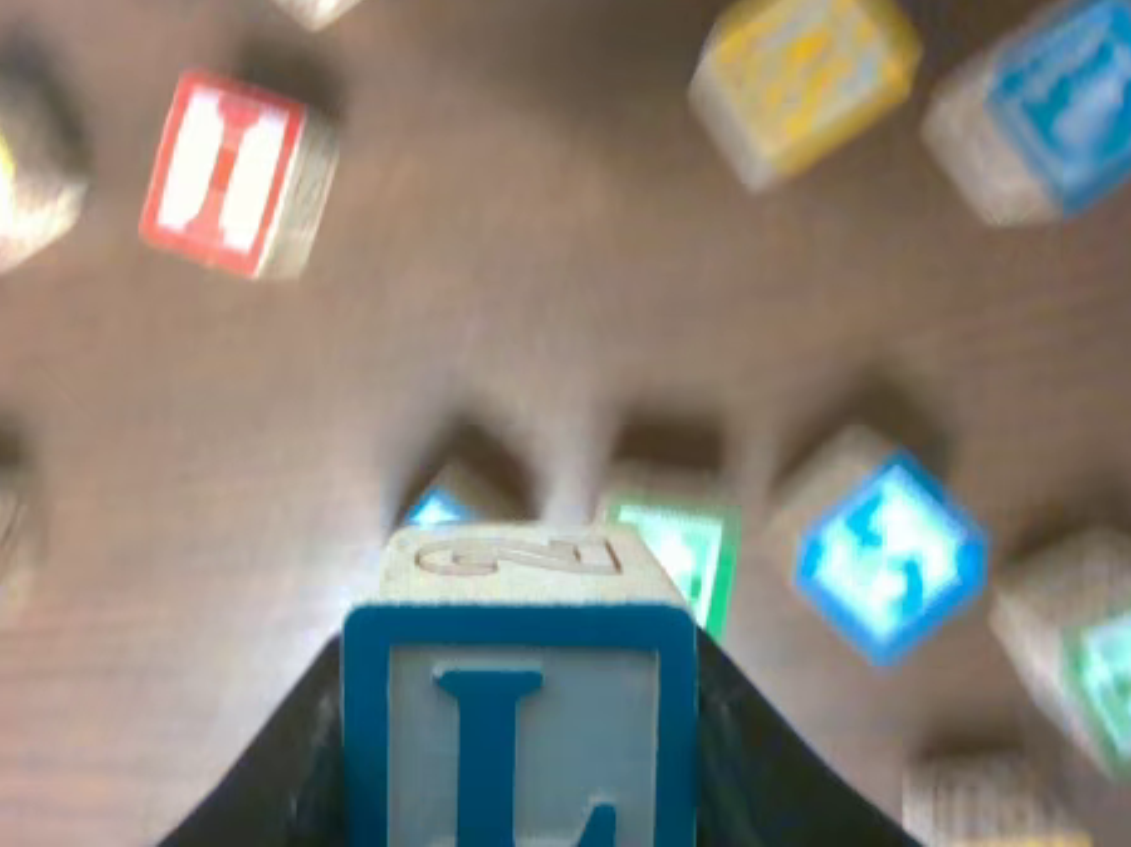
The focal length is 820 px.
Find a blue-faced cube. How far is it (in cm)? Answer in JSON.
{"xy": [1066, 106], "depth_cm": 15.4}
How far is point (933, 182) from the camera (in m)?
0.188
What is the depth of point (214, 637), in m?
0.225
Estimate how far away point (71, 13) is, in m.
0.205
